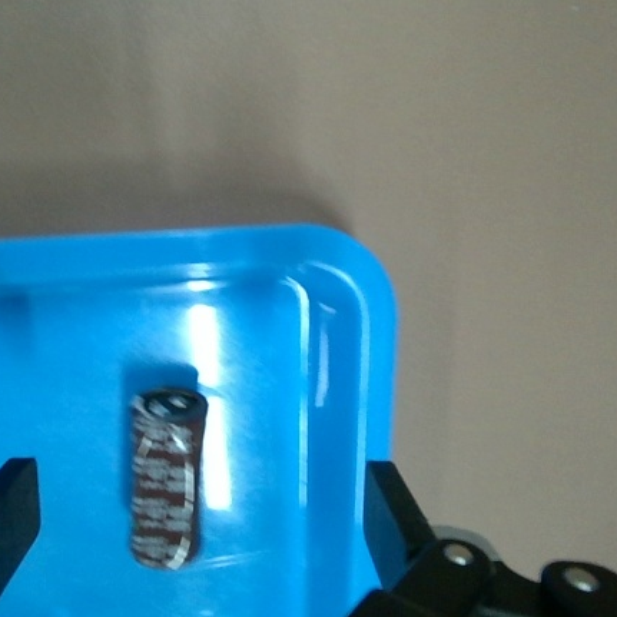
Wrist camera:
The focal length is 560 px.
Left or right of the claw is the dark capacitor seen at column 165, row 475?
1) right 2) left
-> 2
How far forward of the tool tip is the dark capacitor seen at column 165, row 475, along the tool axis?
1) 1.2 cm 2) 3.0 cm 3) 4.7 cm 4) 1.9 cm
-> 2
